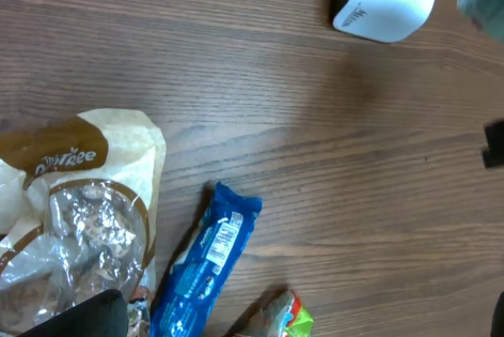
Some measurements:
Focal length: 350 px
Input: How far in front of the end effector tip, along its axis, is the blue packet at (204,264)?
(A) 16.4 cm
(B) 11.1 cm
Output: (A) 16.4 cm
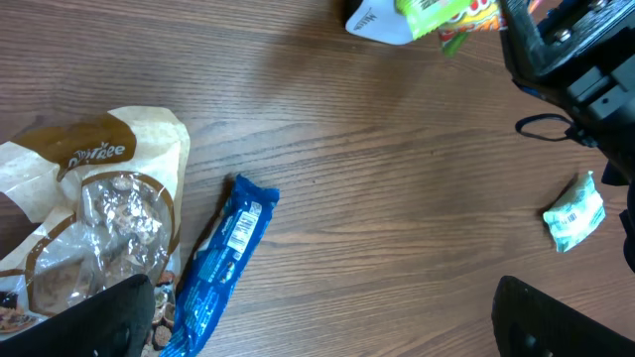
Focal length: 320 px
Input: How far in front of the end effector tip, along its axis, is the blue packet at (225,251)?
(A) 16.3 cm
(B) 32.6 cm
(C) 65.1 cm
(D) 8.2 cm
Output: (A) 16.3 cm
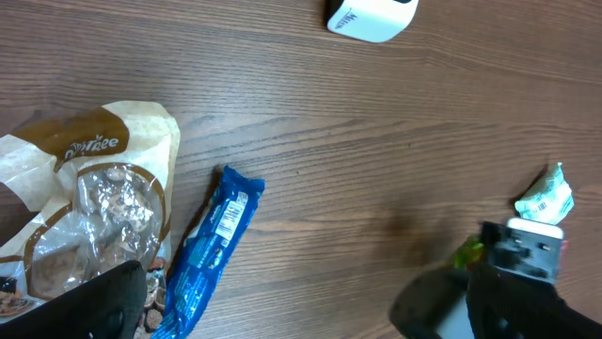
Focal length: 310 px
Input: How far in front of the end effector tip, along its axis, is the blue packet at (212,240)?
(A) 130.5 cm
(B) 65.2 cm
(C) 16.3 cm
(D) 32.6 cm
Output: (C) 16.3 cm
